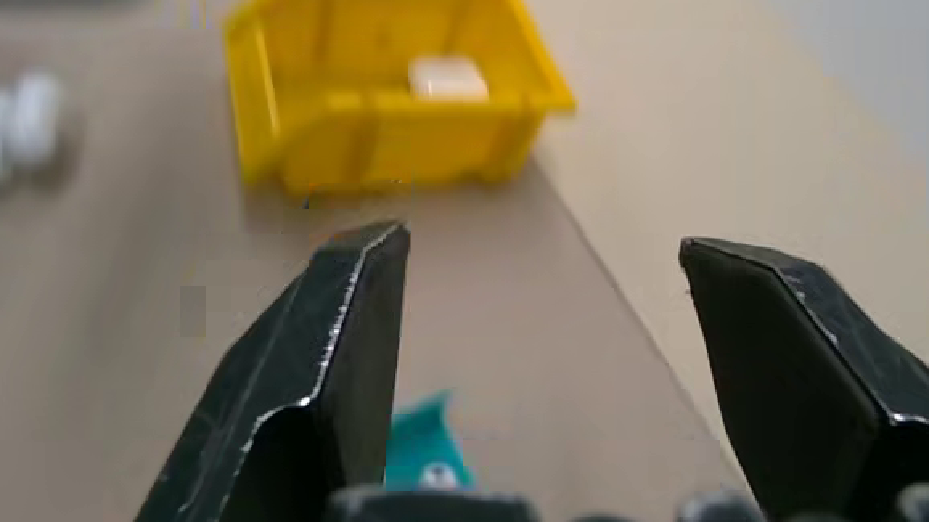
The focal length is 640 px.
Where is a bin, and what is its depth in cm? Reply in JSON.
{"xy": [386, 129], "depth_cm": 31.5}
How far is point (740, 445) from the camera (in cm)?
8.3
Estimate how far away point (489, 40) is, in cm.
40.0
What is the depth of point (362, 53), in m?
0.387
